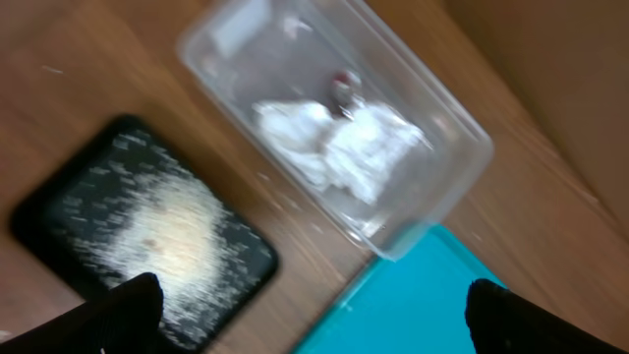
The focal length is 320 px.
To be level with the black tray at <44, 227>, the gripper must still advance 24.5 cm.
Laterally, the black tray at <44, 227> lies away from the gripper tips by 32.8 cm left.
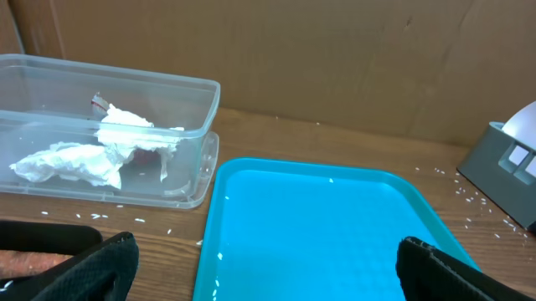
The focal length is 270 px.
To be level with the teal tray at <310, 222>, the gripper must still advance 19.4 cm.
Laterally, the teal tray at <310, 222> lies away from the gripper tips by 5.1 cm right.
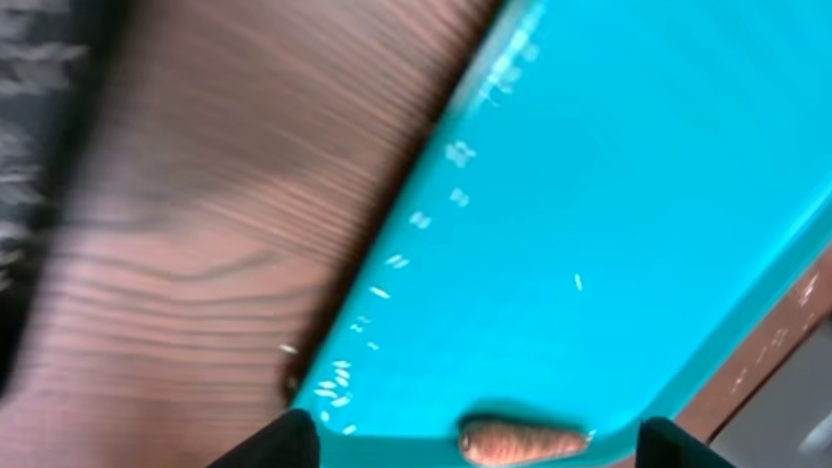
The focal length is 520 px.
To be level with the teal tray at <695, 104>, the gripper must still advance 16.5 cm.
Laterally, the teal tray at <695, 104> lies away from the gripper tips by 9.7 cm right.
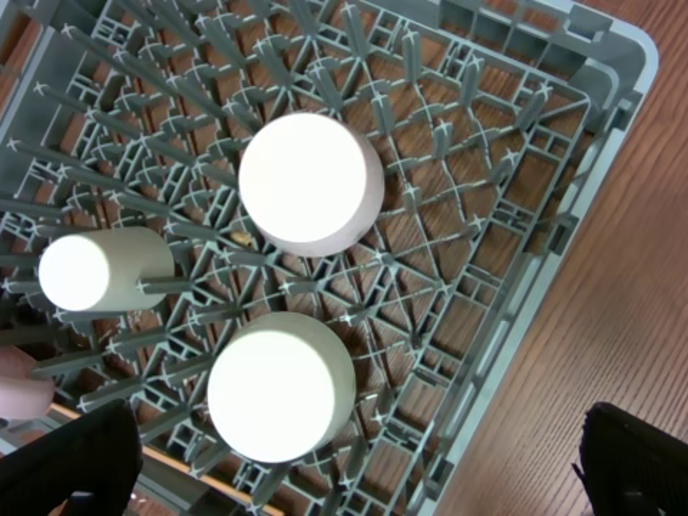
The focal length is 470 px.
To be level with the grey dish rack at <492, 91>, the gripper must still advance 37.2 cm.
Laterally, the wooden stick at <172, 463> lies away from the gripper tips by 16.9 cm left.
